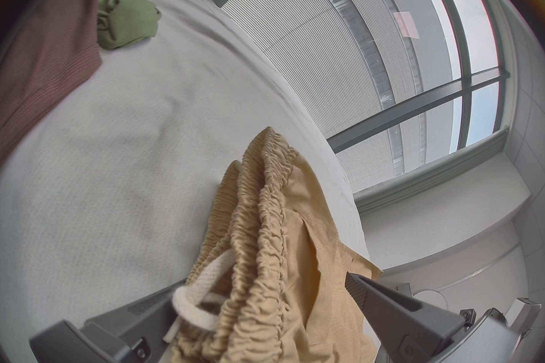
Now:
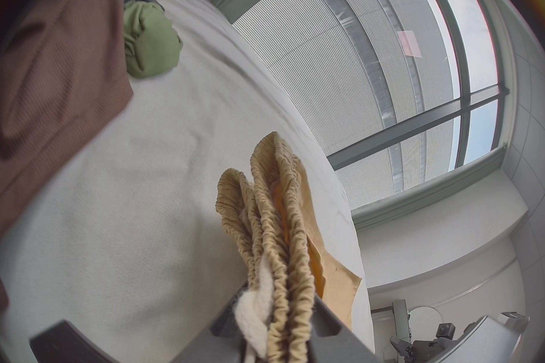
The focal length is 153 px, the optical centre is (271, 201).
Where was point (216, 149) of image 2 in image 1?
[197, 116]
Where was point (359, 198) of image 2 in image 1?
[360, 182]
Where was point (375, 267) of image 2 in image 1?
[378, 251]
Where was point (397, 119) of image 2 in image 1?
[396, 101]
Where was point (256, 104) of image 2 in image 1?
[246, 78]
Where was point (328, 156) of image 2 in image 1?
[328, 139]
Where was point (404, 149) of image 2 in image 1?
[404, 132]
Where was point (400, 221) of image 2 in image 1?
[402, 205]
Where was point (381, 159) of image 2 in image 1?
[380, 142]
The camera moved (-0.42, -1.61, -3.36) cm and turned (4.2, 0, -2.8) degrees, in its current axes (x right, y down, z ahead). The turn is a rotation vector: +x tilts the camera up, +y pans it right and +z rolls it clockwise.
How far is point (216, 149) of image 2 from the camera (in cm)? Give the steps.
Same point in image 1: (197, 116)
Lens distortion: too large to triangulate
Estimated depth ≈ 17.0 cm
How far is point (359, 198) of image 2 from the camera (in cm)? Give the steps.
Same point in image 1: (360, 182)
Lens distortion: too large to triangulate
Estimated depth ≈ 159.5 cm
